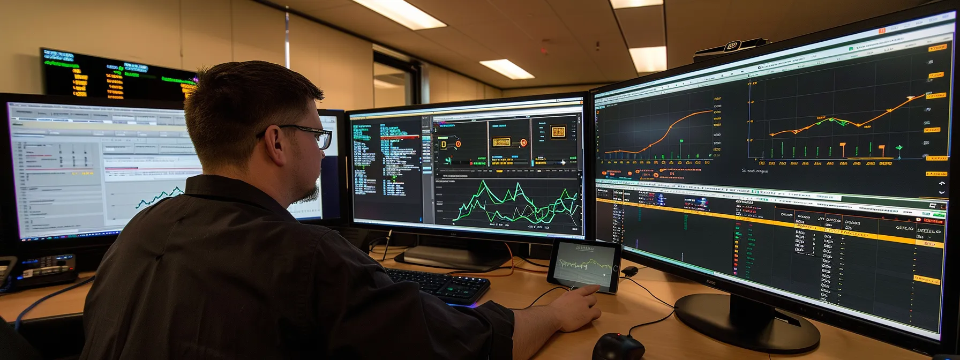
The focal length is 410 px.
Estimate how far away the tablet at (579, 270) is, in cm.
113.2
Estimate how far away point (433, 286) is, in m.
1.070
